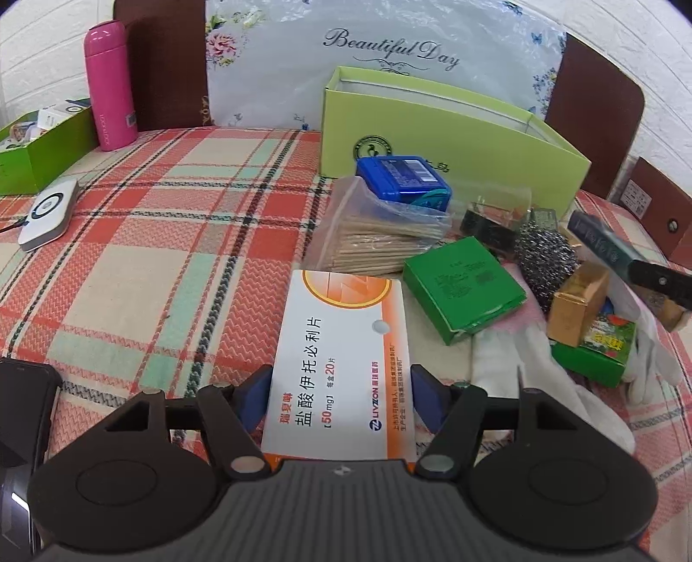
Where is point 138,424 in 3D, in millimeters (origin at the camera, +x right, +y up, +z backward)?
(-60, -39, -76)

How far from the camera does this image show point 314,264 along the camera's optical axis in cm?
20.0

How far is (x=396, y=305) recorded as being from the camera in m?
0.163

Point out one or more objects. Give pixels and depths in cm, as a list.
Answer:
- steel scourer [547,255]: 18.7 cm
- pink bottle [110,87]: 27.9 cm
- blue case [405,180]: 20.6 cm
- green box [463,285]: 19.1 cm

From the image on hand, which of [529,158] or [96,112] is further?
[96,112]

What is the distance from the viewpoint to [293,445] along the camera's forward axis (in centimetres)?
11.5

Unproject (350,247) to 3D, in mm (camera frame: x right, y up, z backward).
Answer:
(6, 27, -195)

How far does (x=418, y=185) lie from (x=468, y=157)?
0.101 metres

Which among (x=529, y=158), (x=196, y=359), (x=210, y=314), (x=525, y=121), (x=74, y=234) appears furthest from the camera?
(x=525, y=121)

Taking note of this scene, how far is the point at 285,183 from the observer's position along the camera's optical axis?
0.281m

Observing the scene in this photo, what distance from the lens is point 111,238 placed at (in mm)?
211

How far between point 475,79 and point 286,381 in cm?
42.8

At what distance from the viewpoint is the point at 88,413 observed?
0.124 m

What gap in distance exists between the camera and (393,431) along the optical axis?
12.2cm

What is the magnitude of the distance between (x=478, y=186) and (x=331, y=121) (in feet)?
0.505

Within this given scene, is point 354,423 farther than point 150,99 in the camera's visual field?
No

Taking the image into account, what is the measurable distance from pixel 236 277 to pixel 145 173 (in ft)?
0.646

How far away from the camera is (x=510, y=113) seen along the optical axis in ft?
1.137
